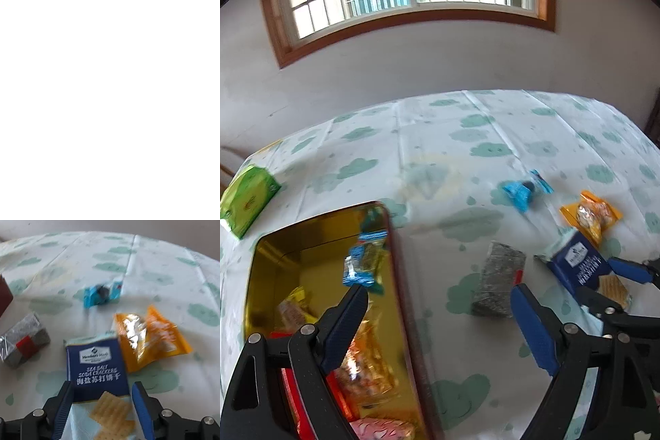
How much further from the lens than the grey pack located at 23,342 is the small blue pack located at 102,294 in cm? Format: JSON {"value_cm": 5.5}
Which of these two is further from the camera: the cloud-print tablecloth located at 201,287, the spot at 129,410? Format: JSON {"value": "cloud-print tablecloth located at 201,287"}
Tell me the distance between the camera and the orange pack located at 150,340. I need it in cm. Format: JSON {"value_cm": 14.3}
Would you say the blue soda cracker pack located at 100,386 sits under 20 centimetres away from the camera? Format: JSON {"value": true}
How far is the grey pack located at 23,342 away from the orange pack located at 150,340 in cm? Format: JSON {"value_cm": 12.9}
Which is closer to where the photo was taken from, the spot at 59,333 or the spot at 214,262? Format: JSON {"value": "spot at 59,333"}
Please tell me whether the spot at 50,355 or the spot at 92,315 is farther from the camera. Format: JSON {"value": "spot at 92,315"}
